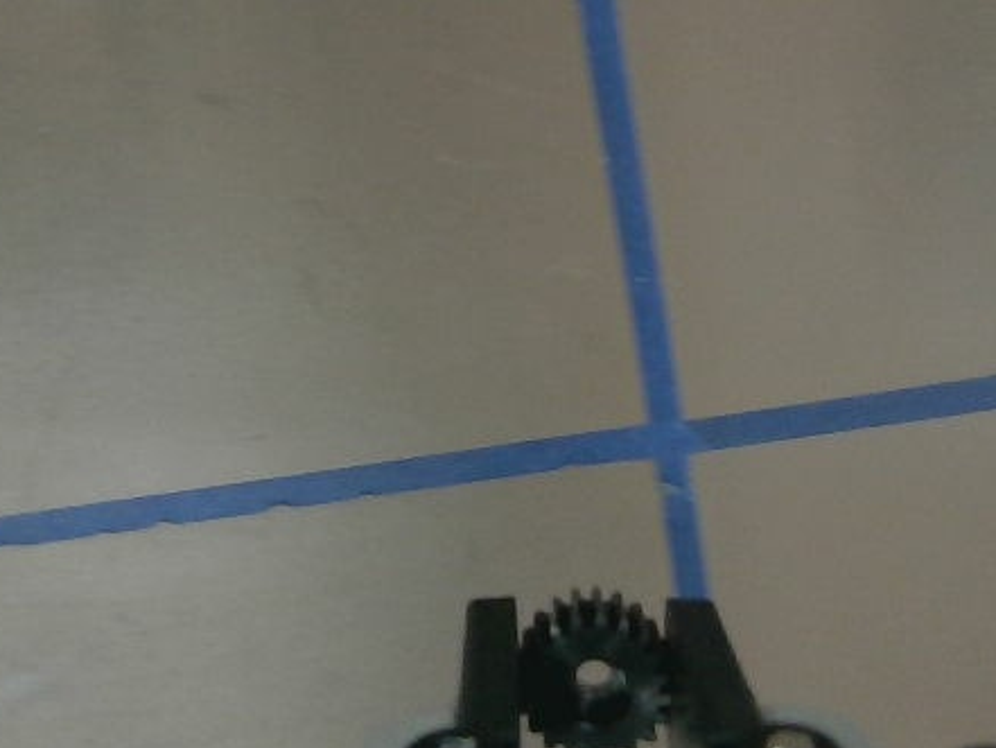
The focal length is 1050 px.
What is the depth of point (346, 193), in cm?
29.7
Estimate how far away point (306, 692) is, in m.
0.327
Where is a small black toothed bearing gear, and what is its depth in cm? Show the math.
Position in the image: (590, 658)
Opposite edges: (523, 682), (665, 671)
Size in pixels = sqrt((665 - 523)**2 + (682 - 671)**2) = 142 px
True size ~ 1.8 cm
Distance from the camera = focal length * true size / size in pixels = 1050 * 1.8 / 142 = 13.3 cm
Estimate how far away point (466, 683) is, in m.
0.130
